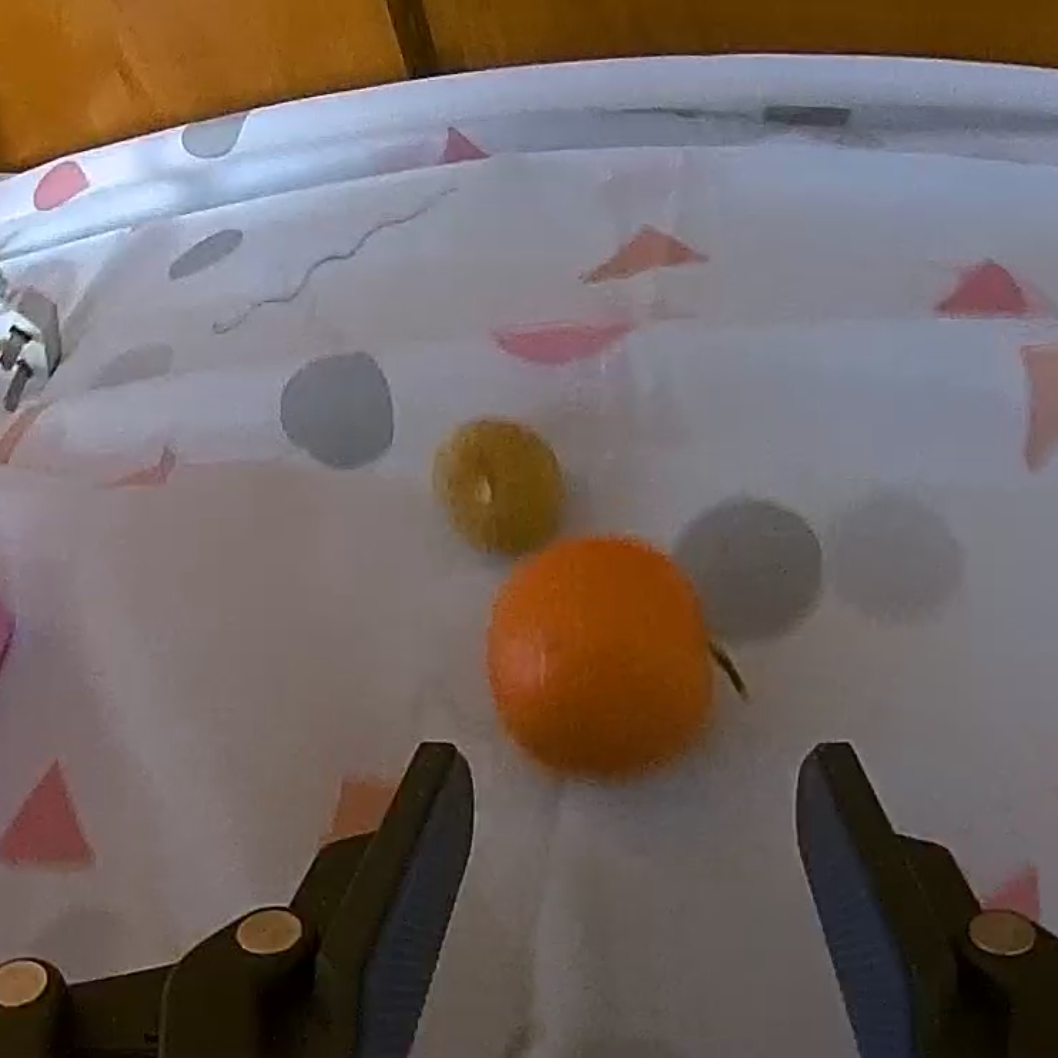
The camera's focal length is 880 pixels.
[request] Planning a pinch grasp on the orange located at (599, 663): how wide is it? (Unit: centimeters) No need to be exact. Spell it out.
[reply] four centimetres
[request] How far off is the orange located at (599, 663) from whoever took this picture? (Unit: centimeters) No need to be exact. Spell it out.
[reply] thirteen centimetres
